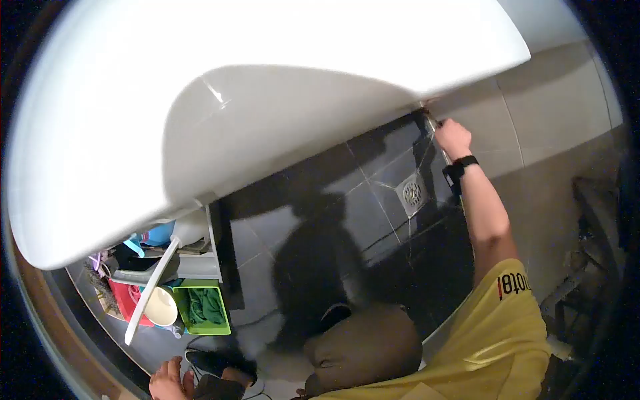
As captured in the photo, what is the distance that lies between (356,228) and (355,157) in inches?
7.02

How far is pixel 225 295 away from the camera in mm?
437

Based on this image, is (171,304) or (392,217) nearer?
(171,304)

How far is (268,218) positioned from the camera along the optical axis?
0.455 metres

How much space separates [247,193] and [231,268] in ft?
0.598

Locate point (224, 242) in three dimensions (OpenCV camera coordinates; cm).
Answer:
(-21.9, 9.6, 42.6)

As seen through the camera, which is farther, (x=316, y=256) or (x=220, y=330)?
(x=316, y=256)

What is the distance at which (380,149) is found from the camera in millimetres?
509

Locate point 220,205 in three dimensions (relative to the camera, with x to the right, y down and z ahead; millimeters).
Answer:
(-225, 11, 421)

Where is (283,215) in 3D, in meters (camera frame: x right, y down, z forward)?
(-0.086, 0.034, 0.463)

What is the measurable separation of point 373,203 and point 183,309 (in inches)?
19.93

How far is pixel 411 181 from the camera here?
54.7 centimetres

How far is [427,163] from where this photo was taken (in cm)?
55.4

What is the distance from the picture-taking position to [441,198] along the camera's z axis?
58.4 centimetres

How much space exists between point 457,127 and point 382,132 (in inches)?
7.93

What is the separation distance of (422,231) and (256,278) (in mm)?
489

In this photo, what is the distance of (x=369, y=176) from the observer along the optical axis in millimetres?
511

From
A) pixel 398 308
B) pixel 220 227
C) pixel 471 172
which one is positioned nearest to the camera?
pixel 471 172

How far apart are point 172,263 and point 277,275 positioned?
25.1 centimetres

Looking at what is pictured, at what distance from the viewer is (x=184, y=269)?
0.329 meters

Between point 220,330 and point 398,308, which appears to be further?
point 398,308

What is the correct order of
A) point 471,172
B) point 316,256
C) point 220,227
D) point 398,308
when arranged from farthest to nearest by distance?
point 398,308, point 316,256, point 220,227, point 471,172

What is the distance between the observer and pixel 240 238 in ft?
1.437
